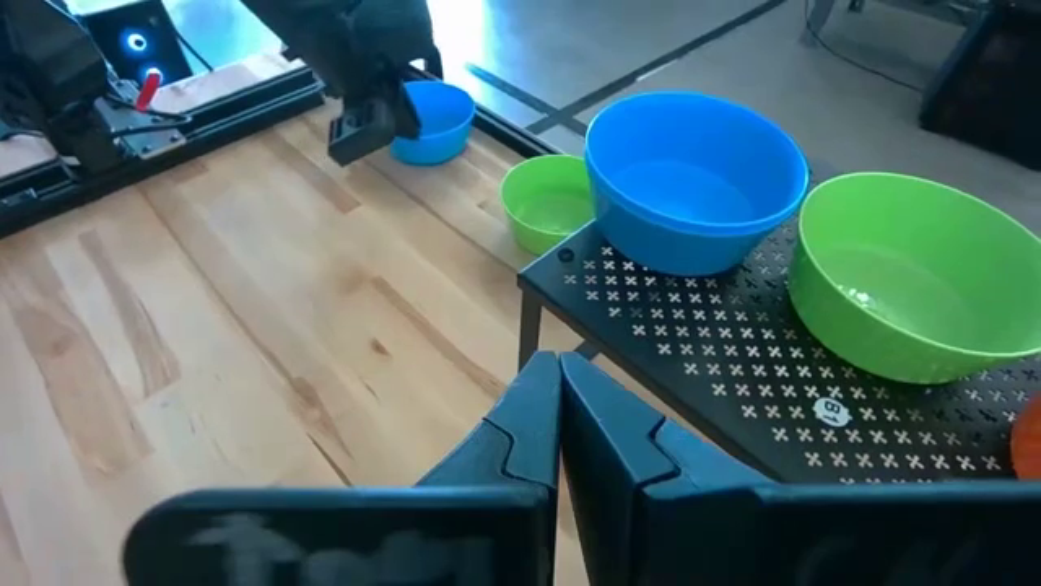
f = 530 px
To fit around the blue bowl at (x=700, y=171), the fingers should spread 11cm.
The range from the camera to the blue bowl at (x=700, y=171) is 34cm.
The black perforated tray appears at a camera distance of 24cm.
